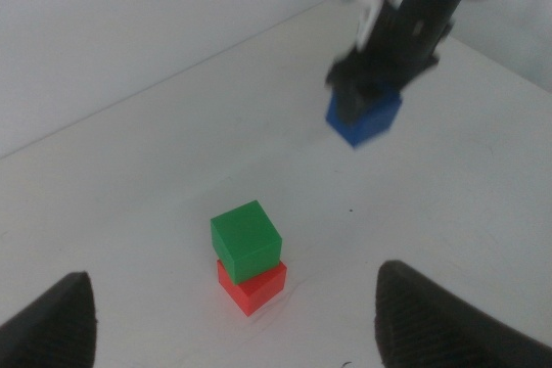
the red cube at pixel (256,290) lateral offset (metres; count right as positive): 0.026
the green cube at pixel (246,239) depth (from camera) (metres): 0.411
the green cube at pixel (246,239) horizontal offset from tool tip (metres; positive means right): 0.016
